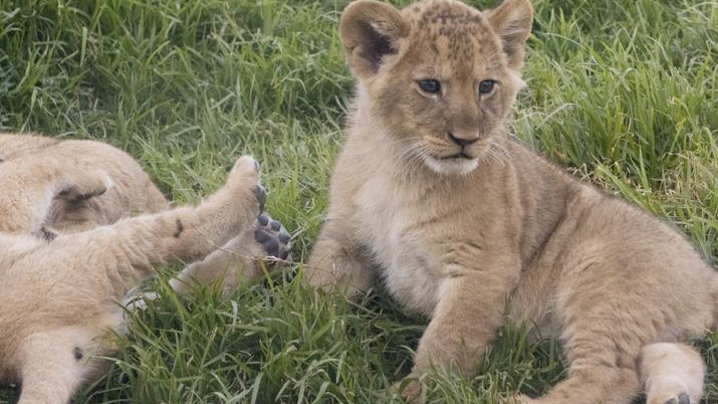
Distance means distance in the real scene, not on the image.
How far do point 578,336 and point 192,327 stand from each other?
1.31 metres

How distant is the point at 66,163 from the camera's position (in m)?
11.7

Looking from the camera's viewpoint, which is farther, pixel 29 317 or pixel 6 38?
pixel 6 38

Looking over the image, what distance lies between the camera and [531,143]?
1248 centimetres

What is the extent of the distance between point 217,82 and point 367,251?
299 centimetres

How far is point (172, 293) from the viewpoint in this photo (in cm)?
1021

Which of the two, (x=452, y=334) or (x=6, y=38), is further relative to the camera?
(x=6, y=38)

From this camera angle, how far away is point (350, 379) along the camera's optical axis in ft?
32.3

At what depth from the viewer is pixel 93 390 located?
33.2ft

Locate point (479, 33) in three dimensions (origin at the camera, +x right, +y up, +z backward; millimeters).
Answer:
(429, 599, -10577)

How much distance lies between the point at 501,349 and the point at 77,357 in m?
1.47

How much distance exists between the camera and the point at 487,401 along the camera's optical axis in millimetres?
9560

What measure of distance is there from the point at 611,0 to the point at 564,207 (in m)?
3.50

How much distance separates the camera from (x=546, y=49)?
45.6ft

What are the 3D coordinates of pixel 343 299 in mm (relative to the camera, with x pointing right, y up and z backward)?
(-54, -348, -10549)

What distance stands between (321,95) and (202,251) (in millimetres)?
3221

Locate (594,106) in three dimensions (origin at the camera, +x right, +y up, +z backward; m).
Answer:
(0.98, 0.40, -12.37)

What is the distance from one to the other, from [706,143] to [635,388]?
7.94 ft

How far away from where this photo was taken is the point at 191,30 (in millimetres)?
14198

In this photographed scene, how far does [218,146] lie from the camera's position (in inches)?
526
